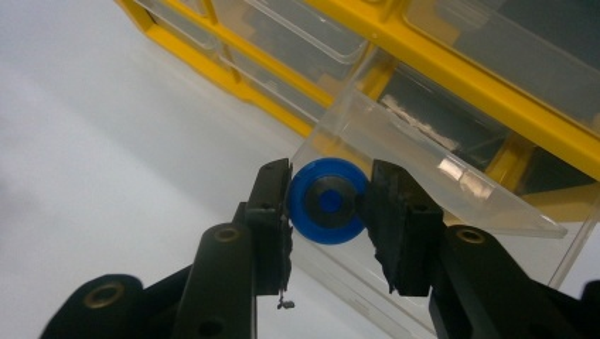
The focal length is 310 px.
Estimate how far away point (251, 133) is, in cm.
34.4
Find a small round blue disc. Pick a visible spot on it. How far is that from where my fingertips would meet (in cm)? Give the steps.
Where the fingertips would meet: at (323, 187), depth ≈ 11.2 cm
Small round blue disc: at (327, 199), depth ≈ 11.5 cm
Ahead = object depth - fingertip depth = 11.5 - 11.2 = 0.3 cm
Right of the fingertips ≈ 0.2 cm
Down from the fingertips ≈ 0.5 cm
Straight-line distance = sqrt(ahead^2 + right^2 + down^2) = sqrt(0.3^2 + 0.2^2 + 0.5^2) = 0.6 cm
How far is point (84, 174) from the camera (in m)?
0.334
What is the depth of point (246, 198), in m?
0.331
